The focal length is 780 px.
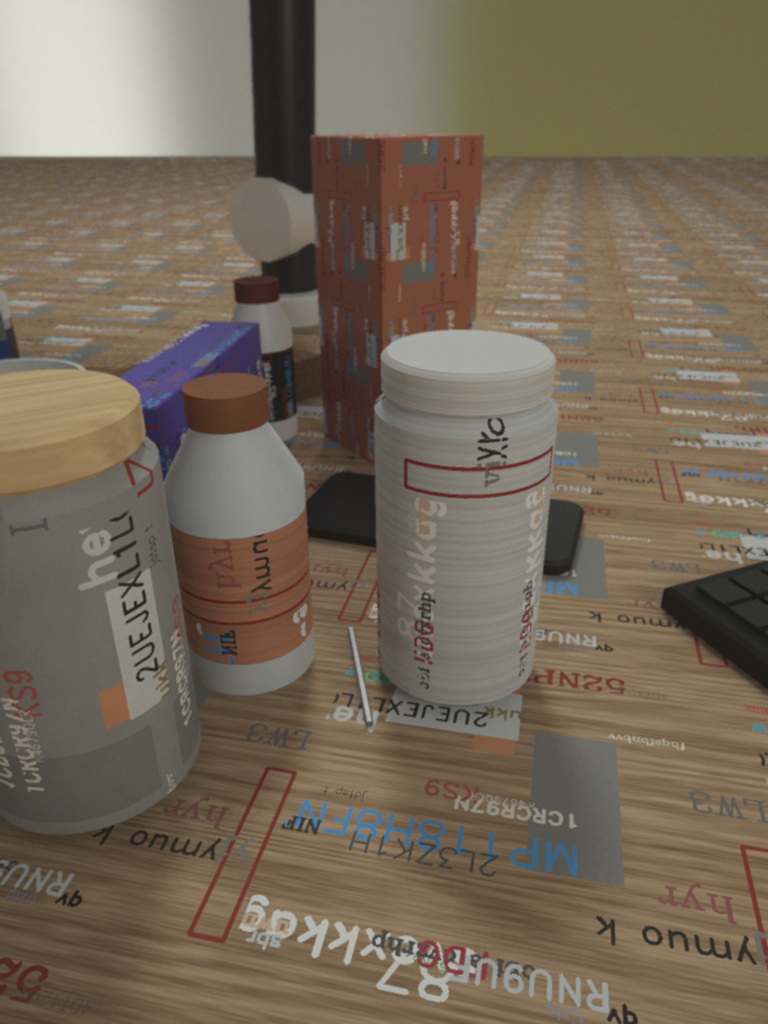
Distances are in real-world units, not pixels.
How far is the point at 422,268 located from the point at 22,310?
0.668m

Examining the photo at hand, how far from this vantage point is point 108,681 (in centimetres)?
22.5

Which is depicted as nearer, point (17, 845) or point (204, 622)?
point (17, 845)

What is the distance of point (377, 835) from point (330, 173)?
374mm

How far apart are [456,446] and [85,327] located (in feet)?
2.391

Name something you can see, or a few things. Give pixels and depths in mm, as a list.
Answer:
- bottle (240,540): 278 mm

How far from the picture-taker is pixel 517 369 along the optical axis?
0.799 ft

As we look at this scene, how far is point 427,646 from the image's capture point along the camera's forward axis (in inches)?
11.23

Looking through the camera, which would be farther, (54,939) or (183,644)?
(183,644)

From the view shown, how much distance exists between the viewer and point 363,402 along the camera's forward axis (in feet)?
1.644

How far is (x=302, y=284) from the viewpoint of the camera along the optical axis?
83.9 cm

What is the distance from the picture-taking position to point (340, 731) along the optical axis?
0.291m

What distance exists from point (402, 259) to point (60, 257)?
3.426 feet

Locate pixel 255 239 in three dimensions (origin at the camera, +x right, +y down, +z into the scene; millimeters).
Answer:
(-134, -285, 811)

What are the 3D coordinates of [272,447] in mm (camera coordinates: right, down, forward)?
(-41, -23, 282)

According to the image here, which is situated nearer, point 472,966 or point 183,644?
point 472,966

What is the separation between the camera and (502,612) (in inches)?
10.96

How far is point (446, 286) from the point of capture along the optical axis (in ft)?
1.564
